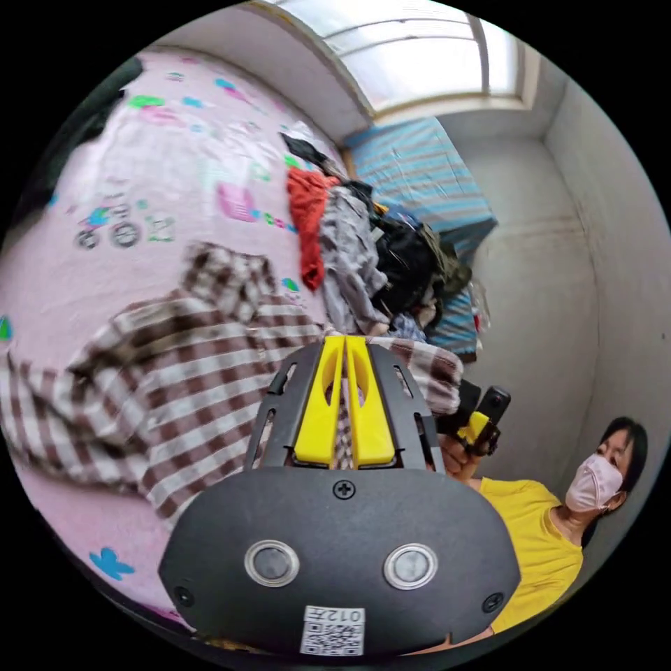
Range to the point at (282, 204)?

Depth: 24 in.

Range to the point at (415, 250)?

Depth: 36 in.

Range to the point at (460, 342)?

Depth: 57 in.

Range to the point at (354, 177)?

Depth: 56 in.

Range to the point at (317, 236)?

Depth: 25 in.

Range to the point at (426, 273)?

Depth: 38 in.

